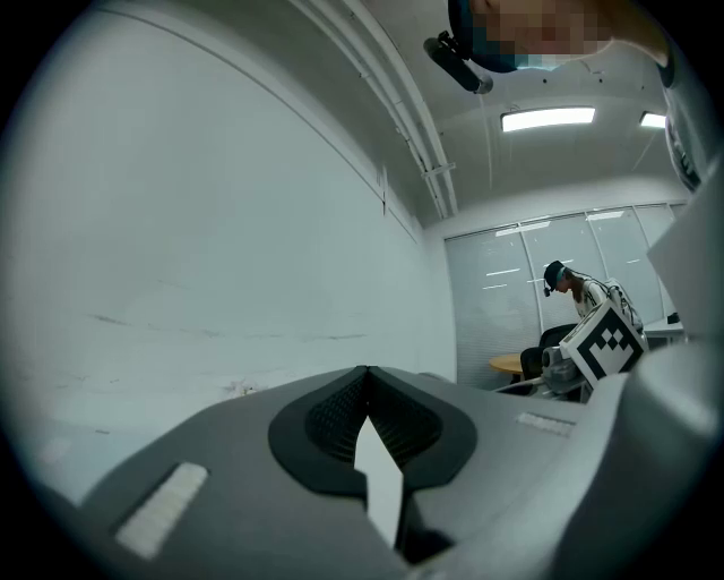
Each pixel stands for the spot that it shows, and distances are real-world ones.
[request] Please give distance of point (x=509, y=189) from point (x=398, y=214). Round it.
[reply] about 188 cm
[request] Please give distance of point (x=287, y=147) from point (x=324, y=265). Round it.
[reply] about 56 cm
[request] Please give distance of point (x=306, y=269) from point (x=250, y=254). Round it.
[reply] about 22 cm
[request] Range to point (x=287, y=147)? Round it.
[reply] about 60 cm
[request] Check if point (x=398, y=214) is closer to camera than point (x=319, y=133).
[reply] no
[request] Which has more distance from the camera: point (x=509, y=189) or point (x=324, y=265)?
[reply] point (x=509, y=189)
